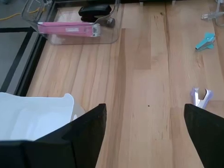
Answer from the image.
- Does the white bin located at (25, 117) lie left or right of the jaws?
= left
- What distance along the pointing axis separates the jaws from the pink stapler located at (69, 29), in m? Just the number.
= 0.35
- Give the horizontal offset in the image from the fingertips to the pink stapler located at (69, 29). [m] Just the number. Count right as positive.
= -0.19
- Please tell me how far I should go up or down in the gripper's own frame to center on the pink stapler located at (69, 29). [m] Just the number. Count down as positive.
= -0.06
- if the hand moves 0.1 m straight ahead, does it still fall short of the white bin located at (25, 117)
(Y/N)
= Y
